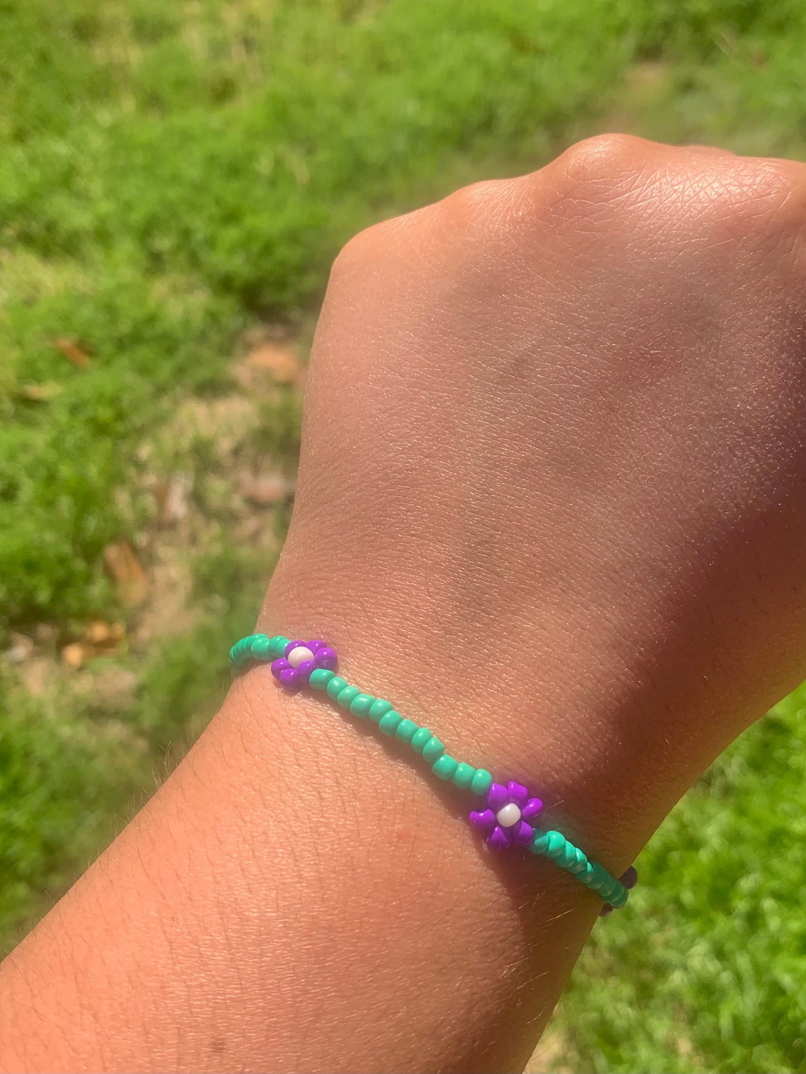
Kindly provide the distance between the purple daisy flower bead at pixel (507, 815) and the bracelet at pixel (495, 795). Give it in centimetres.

about 0.3 cm

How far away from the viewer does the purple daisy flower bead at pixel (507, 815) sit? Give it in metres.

about 0.144 m

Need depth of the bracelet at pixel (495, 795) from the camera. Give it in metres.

about 0.147 m

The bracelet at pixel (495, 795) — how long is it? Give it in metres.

about 0.058 m

